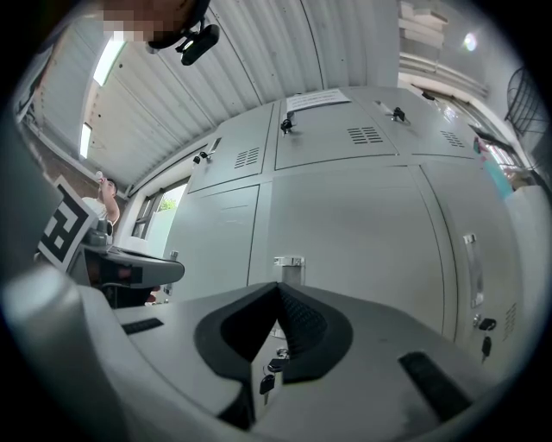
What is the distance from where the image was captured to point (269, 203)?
236 mm

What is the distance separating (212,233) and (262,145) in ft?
0.84

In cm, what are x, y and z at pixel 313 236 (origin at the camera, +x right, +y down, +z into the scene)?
(5.4, 2.8, 18.6)

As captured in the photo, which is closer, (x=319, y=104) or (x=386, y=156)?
(x=386, y=156)

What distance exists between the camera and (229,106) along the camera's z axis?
1245 millimetres

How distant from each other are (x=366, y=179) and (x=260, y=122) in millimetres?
397

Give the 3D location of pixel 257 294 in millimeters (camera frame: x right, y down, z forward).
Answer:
(-13, 53, 82)

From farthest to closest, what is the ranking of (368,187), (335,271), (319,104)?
(319,104)
(368,187)
(335,271)

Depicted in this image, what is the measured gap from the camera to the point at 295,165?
0.25 meters

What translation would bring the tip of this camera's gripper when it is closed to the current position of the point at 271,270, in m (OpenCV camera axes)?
(-0.001, 0.025, 0.079)

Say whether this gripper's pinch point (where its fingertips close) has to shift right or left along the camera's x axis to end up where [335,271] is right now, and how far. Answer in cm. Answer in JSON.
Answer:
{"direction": "right", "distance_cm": 8.5}

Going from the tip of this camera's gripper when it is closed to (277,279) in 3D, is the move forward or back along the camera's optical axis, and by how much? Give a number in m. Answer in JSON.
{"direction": "forward", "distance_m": 0.071}

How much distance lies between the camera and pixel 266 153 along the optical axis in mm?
300

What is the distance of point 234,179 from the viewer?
30.1cm

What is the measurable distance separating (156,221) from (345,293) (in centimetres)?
297.6

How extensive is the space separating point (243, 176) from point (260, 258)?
194mm

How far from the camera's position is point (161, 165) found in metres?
1.81

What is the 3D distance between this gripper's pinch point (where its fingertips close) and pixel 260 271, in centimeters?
9.0

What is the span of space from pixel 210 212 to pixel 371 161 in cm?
35.3

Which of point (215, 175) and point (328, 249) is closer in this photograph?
point (328, 249)

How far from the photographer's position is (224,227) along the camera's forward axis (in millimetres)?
249

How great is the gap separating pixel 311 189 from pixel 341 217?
7.0 cm

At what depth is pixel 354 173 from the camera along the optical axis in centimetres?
20.2

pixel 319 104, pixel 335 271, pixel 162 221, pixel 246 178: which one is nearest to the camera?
pixel 335 271

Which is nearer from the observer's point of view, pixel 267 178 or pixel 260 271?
pixel 260 271

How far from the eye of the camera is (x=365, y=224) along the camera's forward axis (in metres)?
0.17

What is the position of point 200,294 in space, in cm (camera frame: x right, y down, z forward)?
(-14.5, 14.5, 20.5)
